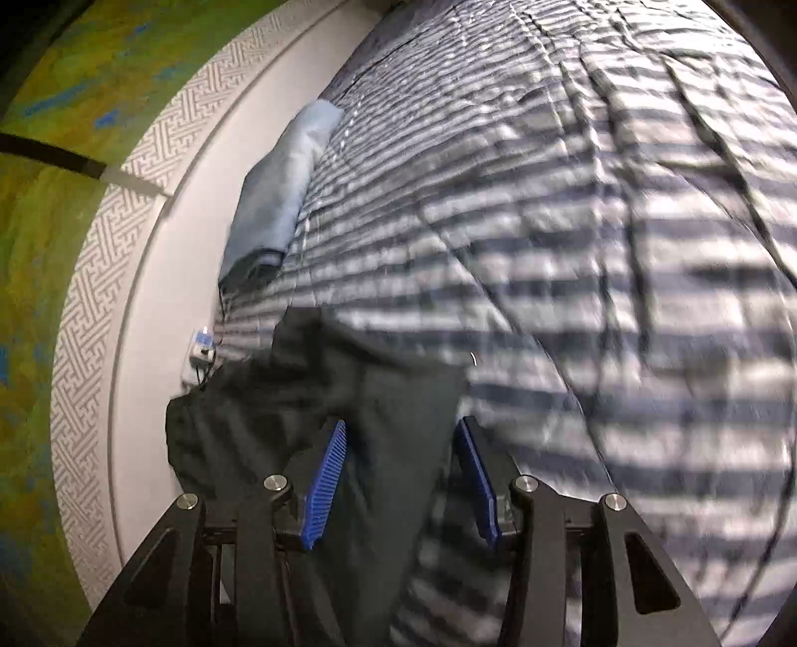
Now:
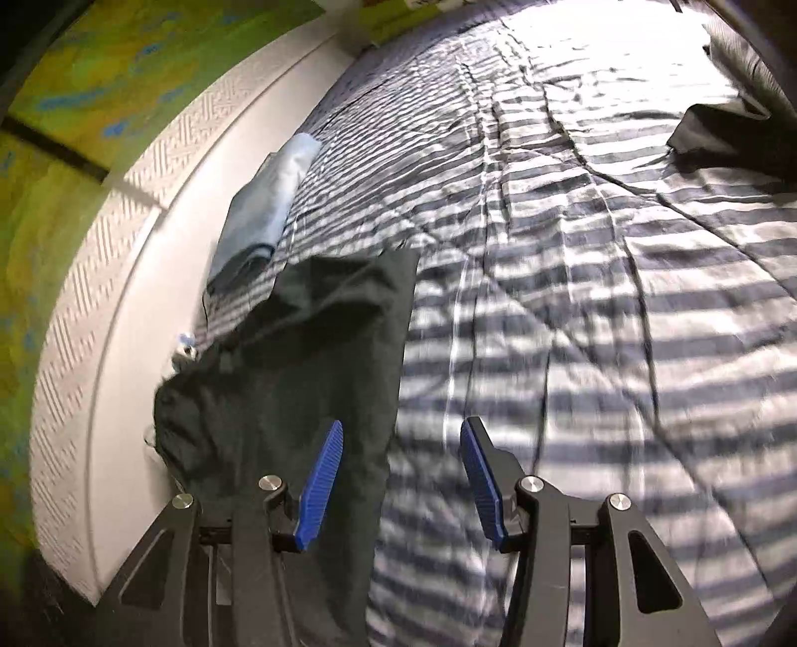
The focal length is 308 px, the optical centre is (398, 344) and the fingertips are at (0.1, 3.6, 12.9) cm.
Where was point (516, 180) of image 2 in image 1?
[661, 238]
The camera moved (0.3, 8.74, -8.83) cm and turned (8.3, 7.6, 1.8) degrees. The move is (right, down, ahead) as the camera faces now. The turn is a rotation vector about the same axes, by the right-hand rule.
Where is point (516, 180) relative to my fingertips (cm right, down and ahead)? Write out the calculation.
Match in image 1: (661, 238)
Lens distortion: too large to triangulate
Depth by eye ≈ 18.7 cm
Right of the camera ≈ 8.5 cm
Down from the camera ≈ -11.9 cm
Offset = (right, down, depth) - fingertips = (8.5, -11.9, 18.7) - (0.1, 3.6, 12.9) = (8.4, -15.5, 5.8) cm
Between the fingers? no
